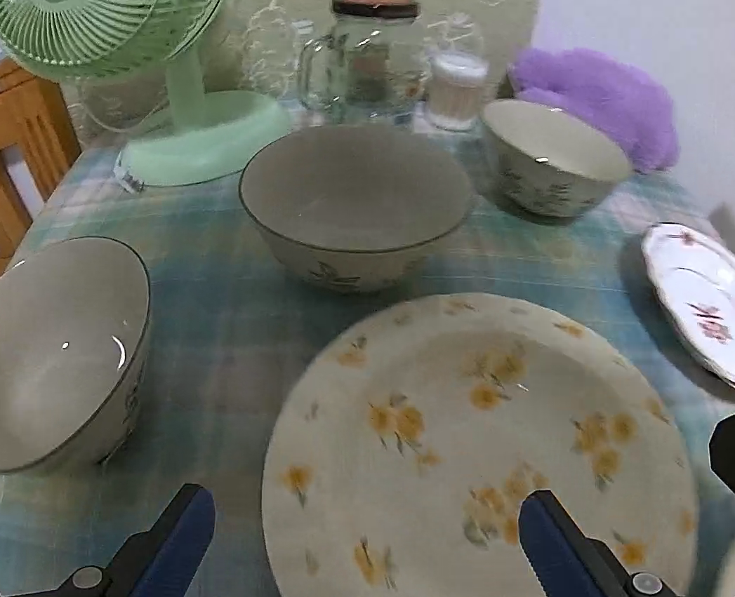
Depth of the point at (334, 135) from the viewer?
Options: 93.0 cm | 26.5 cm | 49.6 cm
26.5 cm

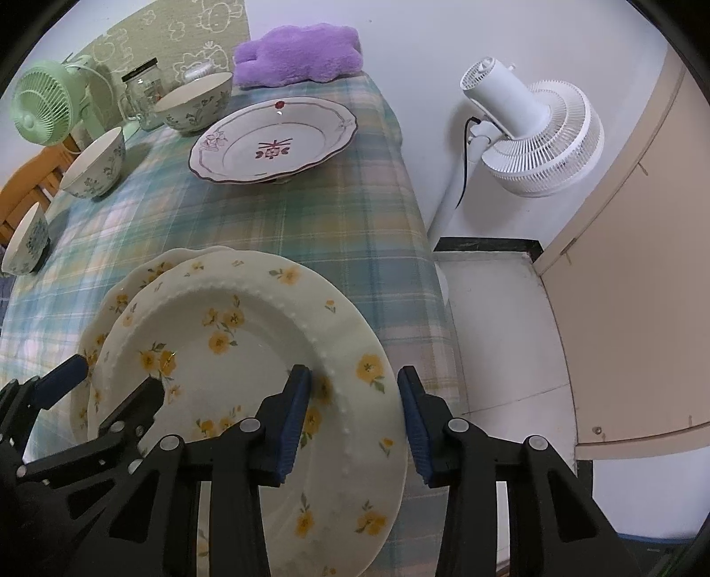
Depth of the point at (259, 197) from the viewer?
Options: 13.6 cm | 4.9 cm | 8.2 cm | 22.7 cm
22.7 cm

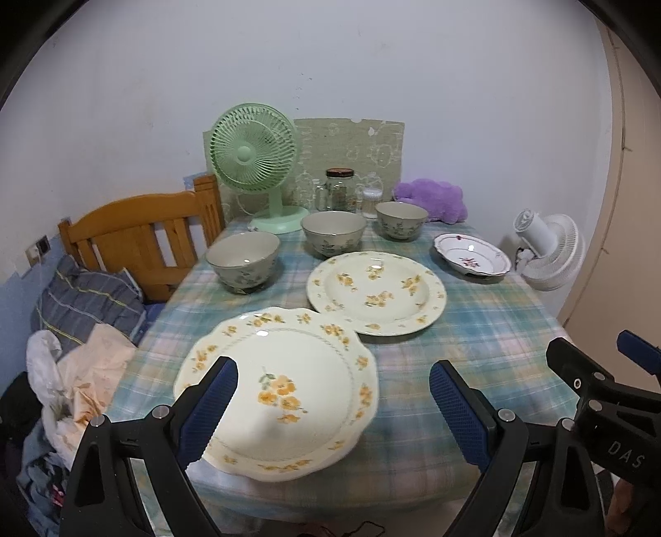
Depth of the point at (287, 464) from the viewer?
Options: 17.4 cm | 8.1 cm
17.4 cm

